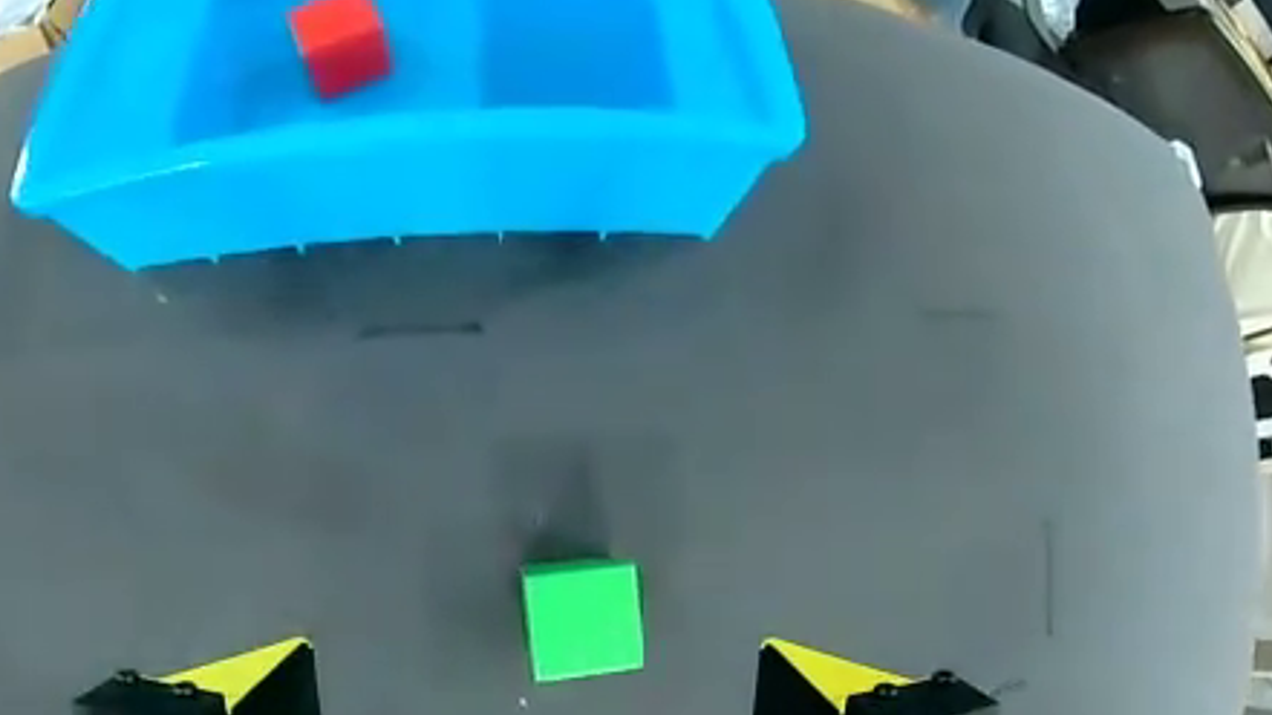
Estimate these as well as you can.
Scanning the image right to left, which of the red cube at (338, 30) or the green cube at (581, 601) would the arm reach last?
Answer:
the red cube
Sweeping across the picture rightward, which of the green cube at (581, 601) or the red cube at (338, 30) gets touched first?
Answer:
the red cube
